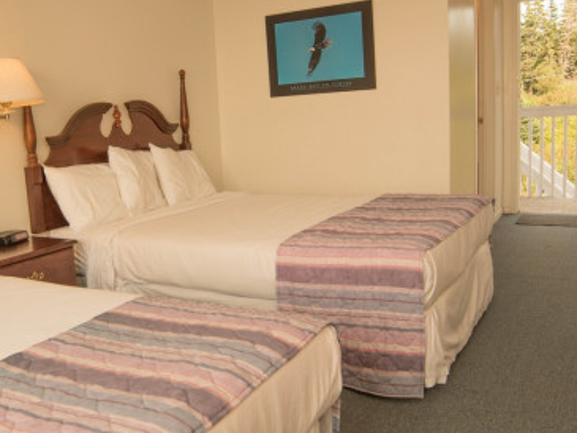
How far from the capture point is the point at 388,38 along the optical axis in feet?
14.7

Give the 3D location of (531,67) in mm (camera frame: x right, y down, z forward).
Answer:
(2910, -1837, 8510)

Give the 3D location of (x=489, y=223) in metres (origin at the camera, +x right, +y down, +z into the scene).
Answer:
(1.04, 0.04, 3.68)

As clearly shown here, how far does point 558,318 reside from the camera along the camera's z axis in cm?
359

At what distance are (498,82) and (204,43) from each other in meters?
2.85

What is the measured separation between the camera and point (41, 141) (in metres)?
3.37

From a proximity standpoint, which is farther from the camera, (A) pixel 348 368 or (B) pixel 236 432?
(A) pixel 348 368

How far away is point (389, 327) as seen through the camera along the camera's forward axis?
103 inches

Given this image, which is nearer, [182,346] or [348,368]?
[182,346]

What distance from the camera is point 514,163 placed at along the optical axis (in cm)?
660

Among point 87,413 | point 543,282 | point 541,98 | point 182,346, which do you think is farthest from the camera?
point 541,98

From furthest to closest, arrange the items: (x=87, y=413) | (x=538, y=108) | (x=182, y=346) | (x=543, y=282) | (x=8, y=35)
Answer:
(x=538, y=108), (x=543, y=282), (x=8, y=35), (x=182, y=346), (x=87, y=413)

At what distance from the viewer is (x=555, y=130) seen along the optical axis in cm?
692

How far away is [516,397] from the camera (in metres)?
2.70

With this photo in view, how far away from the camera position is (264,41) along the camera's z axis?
4804 mm

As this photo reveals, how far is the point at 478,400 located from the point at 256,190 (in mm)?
2747

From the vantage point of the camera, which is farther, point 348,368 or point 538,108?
point 538,108

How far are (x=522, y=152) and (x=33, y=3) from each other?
535cm

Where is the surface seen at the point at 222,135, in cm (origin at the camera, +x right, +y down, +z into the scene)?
(-54, -65, 508)

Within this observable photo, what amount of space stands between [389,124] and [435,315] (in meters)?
2.13

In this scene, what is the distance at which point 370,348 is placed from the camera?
8.71ft

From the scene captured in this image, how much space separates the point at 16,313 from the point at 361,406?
1414 mm

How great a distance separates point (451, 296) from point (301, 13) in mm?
2528
